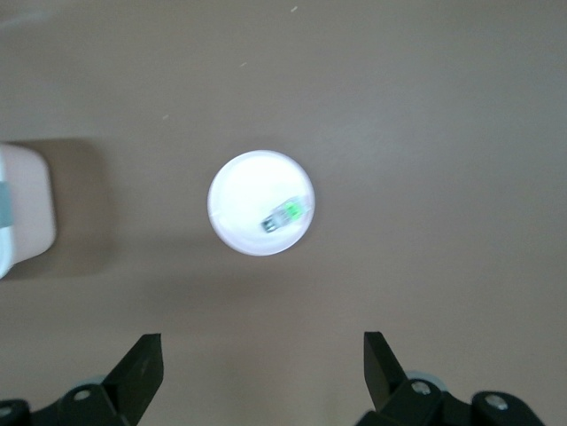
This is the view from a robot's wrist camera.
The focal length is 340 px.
Input: Depth order question: does the spot at <370, 141> come after the spot at <383, 384> going away from the camera?
Output: Yes
